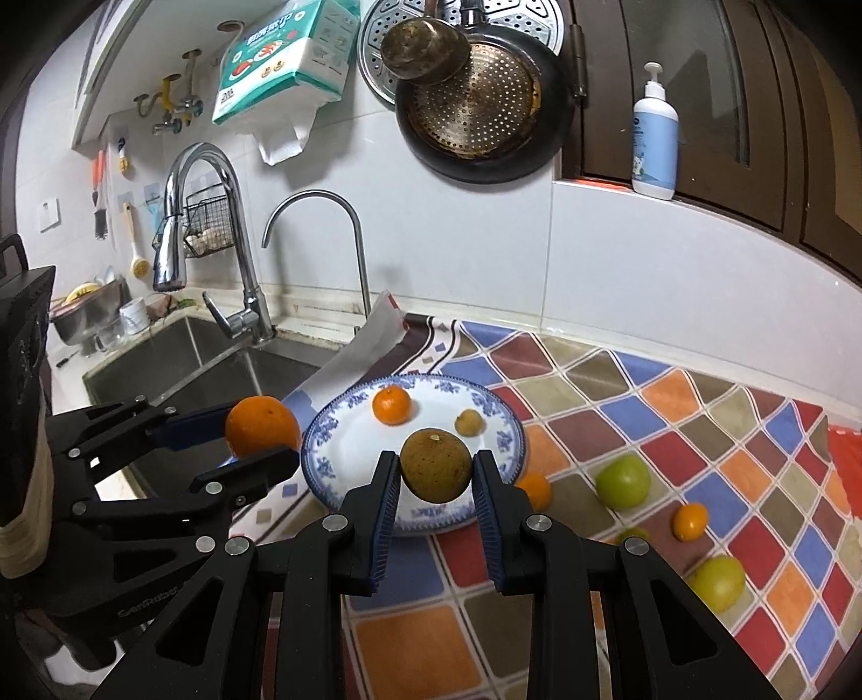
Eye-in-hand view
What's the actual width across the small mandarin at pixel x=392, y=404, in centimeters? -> 4.3 cm, roughly.
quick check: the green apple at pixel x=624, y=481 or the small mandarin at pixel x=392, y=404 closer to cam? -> That's the green apple.
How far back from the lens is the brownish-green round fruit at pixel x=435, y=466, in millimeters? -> Around 111 mm.
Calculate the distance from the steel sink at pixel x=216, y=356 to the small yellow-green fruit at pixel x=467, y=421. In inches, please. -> Roughly 20.5 in in a straight line.
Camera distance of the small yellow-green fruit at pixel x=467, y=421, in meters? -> The small yellow-green fruit at pixel x=467, y=421 sits about 0.327 m away.
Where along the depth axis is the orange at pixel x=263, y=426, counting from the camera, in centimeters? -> It's 14.3 cm away.
